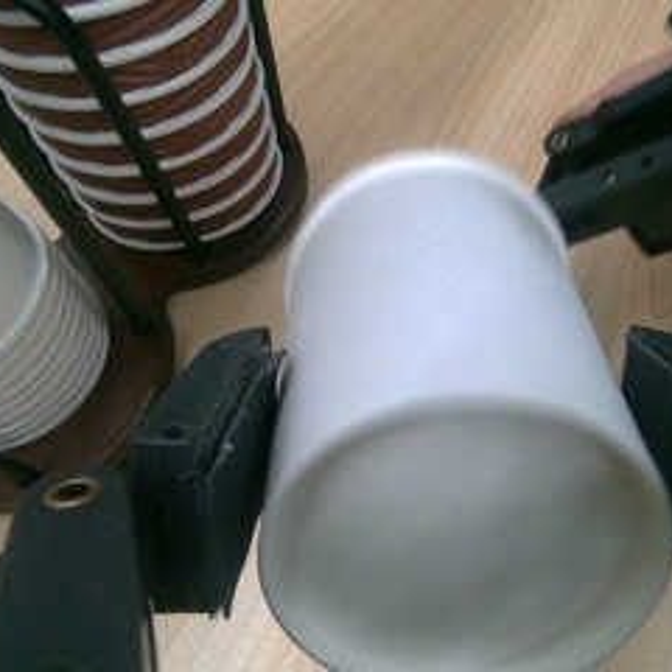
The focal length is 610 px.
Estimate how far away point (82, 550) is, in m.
0.057
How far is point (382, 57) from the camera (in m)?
0.315
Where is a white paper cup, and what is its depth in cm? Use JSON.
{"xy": [469, 539], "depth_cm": 7.3}
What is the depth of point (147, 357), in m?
0.226
